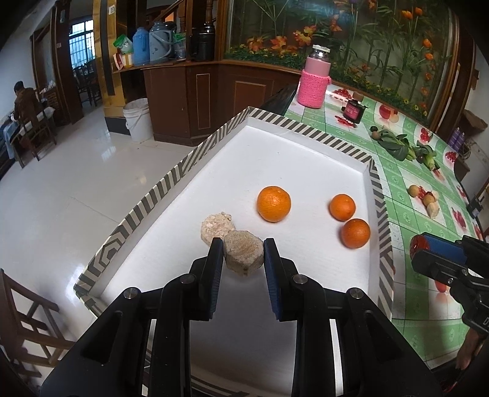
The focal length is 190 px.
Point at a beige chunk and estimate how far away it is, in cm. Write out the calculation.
Location: (218, 227)
Edges: (200, 235), (231, 218)
Span in the image = sqrt((231 - 200)**2 + (235 - 218)**2) = 35 px
Real span ~ 3.0 cm
Depth = focal length * real span / span in the image = 190 * 3.0 / 35 = 16.3 cm
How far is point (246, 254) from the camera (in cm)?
10.8
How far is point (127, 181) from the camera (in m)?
1.25
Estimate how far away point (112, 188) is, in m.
1.19
